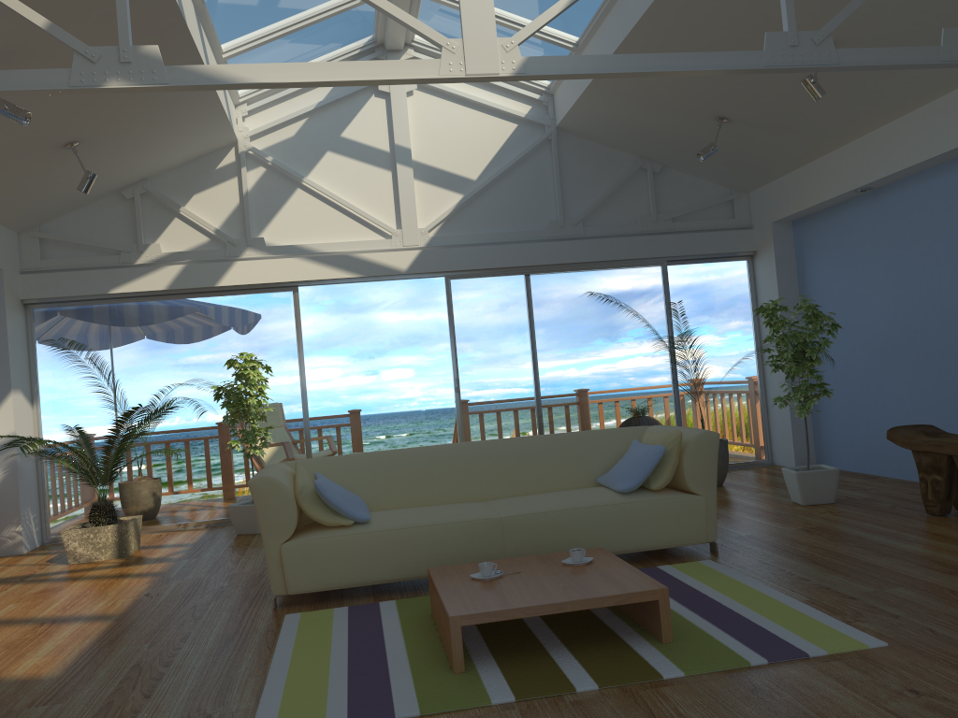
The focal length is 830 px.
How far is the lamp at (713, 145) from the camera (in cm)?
644.2
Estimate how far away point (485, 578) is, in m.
3.386
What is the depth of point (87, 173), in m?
5.651
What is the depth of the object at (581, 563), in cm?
351.0
